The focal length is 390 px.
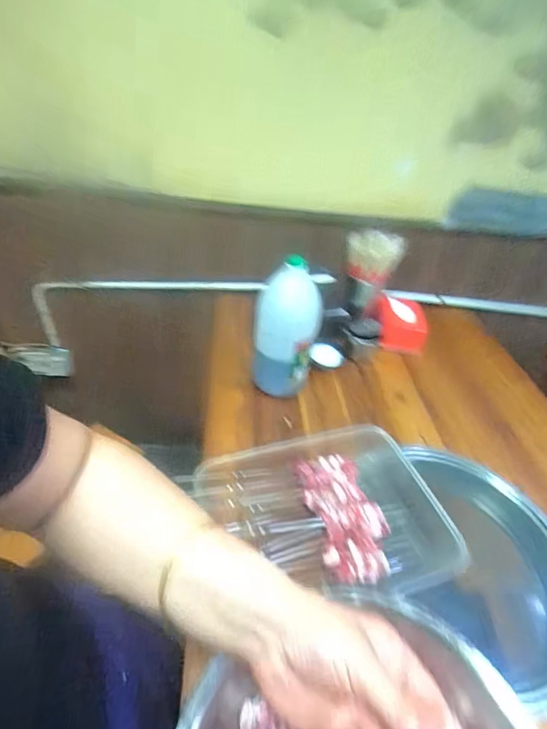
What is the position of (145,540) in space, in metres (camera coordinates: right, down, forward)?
(-0.093, 0.128, 0.280)

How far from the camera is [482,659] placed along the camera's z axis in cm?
39.5

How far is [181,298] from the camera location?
3.531 feet

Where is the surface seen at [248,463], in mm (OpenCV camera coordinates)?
(-40, 157, 614)

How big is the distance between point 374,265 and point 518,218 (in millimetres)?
428

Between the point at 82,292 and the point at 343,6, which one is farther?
the point at 82,292

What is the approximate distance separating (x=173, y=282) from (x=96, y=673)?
85.9 centimetres

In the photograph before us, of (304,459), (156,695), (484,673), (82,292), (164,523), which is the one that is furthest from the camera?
(82,292)

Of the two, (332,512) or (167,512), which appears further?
(332,512)

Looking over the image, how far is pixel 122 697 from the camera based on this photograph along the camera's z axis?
325 mm

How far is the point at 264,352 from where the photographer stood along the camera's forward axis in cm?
75.6

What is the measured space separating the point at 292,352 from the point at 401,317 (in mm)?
373

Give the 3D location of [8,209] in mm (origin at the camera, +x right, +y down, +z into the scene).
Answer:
(-646, -379, 943)

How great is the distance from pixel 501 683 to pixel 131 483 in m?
0.410

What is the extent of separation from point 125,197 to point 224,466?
0.708 metres

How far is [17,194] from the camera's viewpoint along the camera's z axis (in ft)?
2.992

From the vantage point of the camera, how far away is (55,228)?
3.216 ft

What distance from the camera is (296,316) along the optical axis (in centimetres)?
72.3

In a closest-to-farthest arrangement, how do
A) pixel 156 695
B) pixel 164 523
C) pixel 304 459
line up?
pixel 164 523
pixel 156 695
pixel 304 459

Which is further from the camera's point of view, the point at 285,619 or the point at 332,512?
the point at 332,512

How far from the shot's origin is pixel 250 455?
61.7 centimetres

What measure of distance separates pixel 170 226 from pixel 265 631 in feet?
3.189

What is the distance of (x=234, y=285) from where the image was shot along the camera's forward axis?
1051 millimetres
